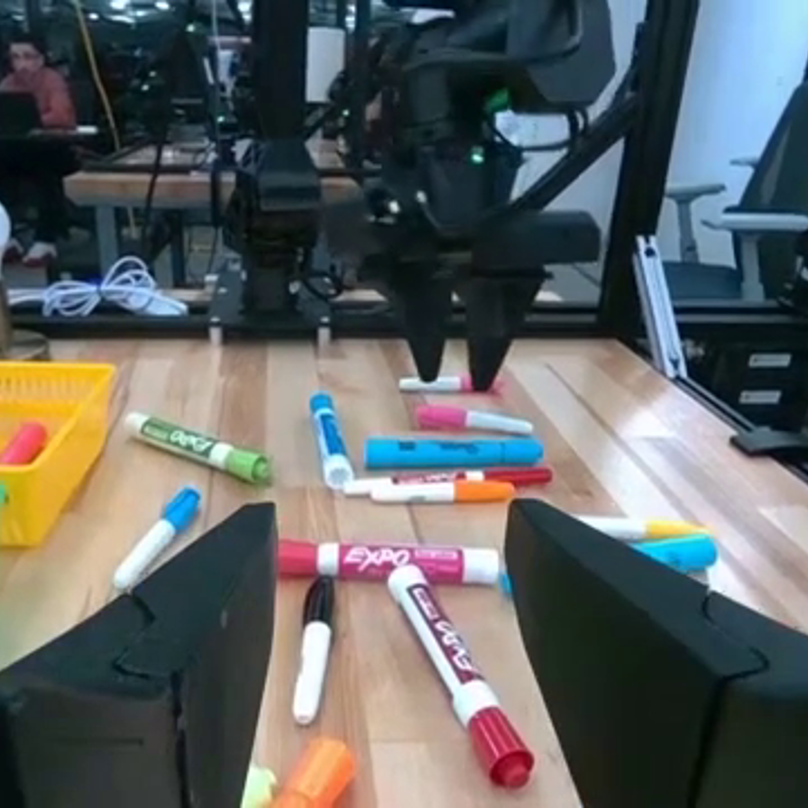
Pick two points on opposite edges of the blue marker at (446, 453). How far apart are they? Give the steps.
True size ≈ 12.3 cm
Edges: (364, 453), (542, 453)
Size in pixels = 542 − 364 = 178 px
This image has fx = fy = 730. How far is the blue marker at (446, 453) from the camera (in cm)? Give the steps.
Distance = focal length × true size / size in pixels = 730 × 12.3 / 178 = 50.4 cm
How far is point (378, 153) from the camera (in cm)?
42.9
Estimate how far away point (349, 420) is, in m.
0.562
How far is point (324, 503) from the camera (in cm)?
45.0
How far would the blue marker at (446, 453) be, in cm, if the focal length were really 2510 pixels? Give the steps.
Distance = focal length × true size / size in pixels = 2510 × 12.3 / 178 = 173.4 cm
